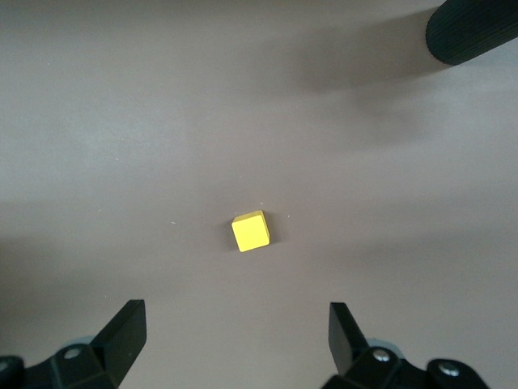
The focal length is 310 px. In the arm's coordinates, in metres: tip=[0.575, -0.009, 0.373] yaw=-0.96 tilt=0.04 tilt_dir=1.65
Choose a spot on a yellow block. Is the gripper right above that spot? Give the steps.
Yellow block: at (251, 228)
Going straight down, the gripper lands at: (259, 213)
Error right in the picture ≈ -0.013 m
Error up in the picture ≈ -0.022 m
Picture right, in the arm's axes = (cos(yaw), sin(yaw)) = (cos(-0.96), sin(-0.96)) = (0.574, -0.819)
Picture up, in the arm's axes = (-sin(yaw), cos(yaw)) = (0.819, 0.574)
Move = error right * picture right + error up * picture up = -0.013 * (0.574, -0.819) + (-0.022) * (0.819, 0.574) = (-0.025, -0.002) m
New position = tip + move = (0.575, -0.009) + (-0.025, -0.002) = (0.550, -0.011) m
Length of the move = sqrt((-0.025)^2 + (-0.002)^2) = 0.025 m
Lined up (within 0.02 m)? 0.025 >= 0.02, so no
